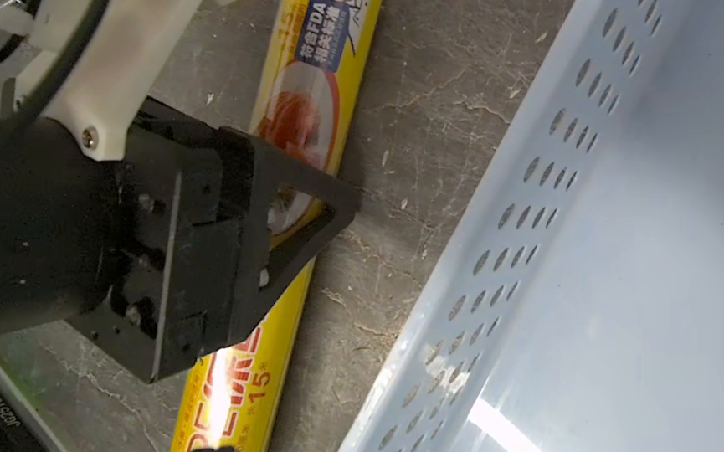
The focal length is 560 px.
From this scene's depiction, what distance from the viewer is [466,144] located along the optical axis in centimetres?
24.1

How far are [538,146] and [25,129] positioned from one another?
13.3cm

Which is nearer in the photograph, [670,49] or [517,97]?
[670,49]

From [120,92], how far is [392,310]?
0.442 feet

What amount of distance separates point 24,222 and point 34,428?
10.33 inches

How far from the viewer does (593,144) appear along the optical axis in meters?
0.20

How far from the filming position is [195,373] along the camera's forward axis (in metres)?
0.28

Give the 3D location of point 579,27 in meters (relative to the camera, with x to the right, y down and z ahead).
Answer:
(0.058, -0.049, 0.137)

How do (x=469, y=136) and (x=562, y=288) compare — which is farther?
(x=469, y=136)

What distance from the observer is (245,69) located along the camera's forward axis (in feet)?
1.01

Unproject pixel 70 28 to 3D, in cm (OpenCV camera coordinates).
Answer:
(-8.0, -5.4, 18.3)

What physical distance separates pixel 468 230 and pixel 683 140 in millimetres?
101

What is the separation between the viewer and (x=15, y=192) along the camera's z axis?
0.565 feet

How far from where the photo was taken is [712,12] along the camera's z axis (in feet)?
0.60

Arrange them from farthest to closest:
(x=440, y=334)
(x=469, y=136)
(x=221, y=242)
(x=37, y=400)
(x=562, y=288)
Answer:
1. (x=37, y=400)
2. (x=469, y=136)
3. (x=562, y=288)
4. (x=221, y=242)
5. (x=440, y=334)

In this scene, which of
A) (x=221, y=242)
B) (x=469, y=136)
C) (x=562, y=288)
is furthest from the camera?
(x=469, y=136)

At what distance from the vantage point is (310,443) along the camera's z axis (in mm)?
286

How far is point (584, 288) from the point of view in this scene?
212mm

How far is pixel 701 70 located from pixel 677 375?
0.11 meters

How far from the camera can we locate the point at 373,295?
0.27m

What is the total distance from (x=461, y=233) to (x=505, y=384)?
0.10 meters

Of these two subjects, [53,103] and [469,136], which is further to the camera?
[469,136]

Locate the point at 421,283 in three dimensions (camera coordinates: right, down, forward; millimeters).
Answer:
(28, 23, 253)
